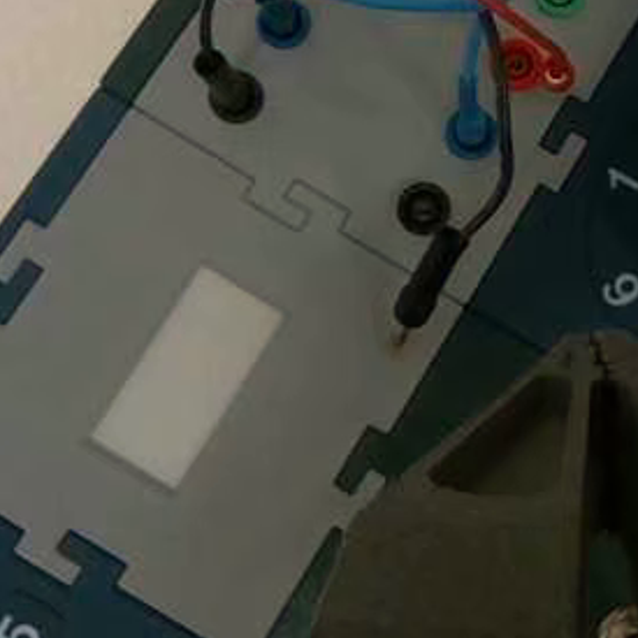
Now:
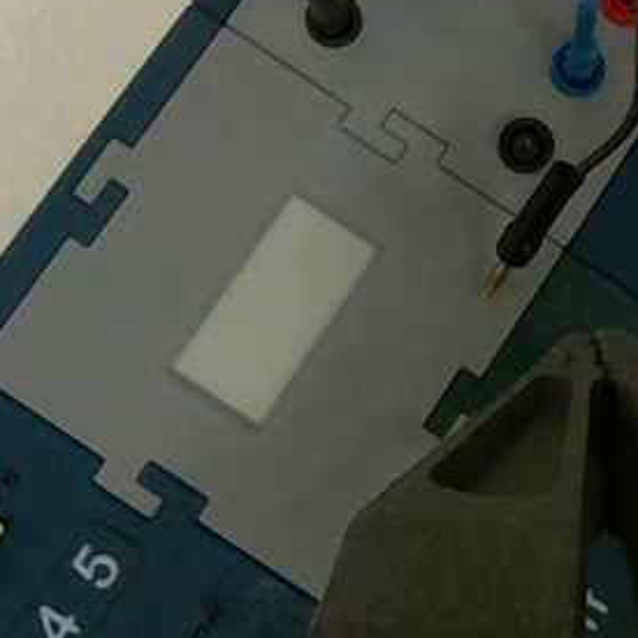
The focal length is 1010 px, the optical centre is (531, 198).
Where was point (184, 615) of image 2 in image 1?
out of view
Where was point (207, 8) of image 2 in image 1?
[114, 90]
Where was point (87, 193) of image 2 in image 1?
[2, 273]
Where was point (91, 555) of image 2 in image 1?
[12, 625]
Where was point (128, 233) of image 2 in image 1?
[43, 310]
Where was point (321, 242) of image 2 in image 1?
[230, 310]
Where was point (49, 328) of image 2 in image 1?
out of view
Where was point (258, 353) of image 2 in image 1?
[172, 421]
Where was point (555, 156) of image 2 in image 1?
[448, 219]
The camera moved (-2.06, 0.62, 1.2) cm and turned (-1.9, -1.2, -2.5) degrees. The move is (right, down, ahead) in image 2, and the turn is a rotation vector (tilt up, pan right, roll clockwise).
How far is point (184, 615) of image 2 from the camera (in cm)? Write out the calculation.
In image 1: out of view, so can't triangulate
Estimated depth ≈ 22.7 cm
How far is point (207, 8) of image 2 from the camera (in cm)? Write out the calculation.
In image 1: (114, 90)
Lens distortion: small
Corrected for the turn = (114, 90) rotated by (1.9, 1.2, 2.5) degrees = (143, 39)
Parallax in x = 143 - 207 = -64 px
Pixels from centre = 143 - 531 = -388 px
Depth = (focal length * move right - pixels from centre * move ahead) / parallax = (1010 * (-2.06) - (-388) * 1.2) / (-64) = (-2080.6 - (-465.6)) / (-64) = -1615 / (-64) = 25.2 cm
